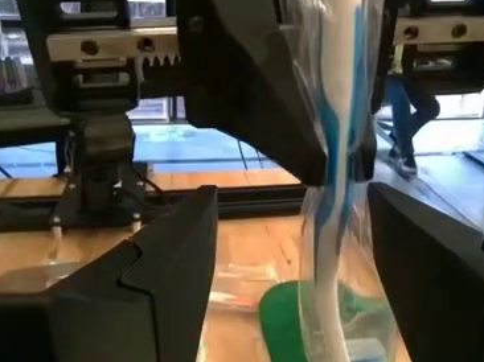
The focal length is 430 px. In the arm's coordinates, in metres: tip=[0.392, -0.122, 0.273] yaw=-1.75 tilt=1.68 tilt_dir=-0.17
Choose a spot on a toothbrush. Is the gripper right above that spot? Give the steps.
Toothbrush: at (336, 126)
Where the gripper would land: (299, 198)
Gap right in the picture: about 0.007 m
Gap up in the picture: about -0.005 m (as if seen from straight overhead; perspective puts the point's pixel above the landing spot)
Picture right, in the arm's axes = (cos(yaw), sin(yaw)) = (cos(-1.75), sin(-1.75)) = (-0.178, -0.984)
Picture up, in the arm's axes = (-sin(yaw), cos(yaw)) = (0.984, -0.178)
Move = gap right * picture right + gap up * picture up = 0.007 * (-0.178, -0.984) + (-0.005) * (0.984, -0.178) = (-0.006, -0.006) m
New position = tip + move = (0.392, -0.122) + (-0.006, -0.006) = (0.386, -0.128) m
Length of the move = sqrt((-0.006)^2 + (-0.006)^2) = 0.008 m
Lined up (within 0.02 m)? 0.008 < 0.02, so yes
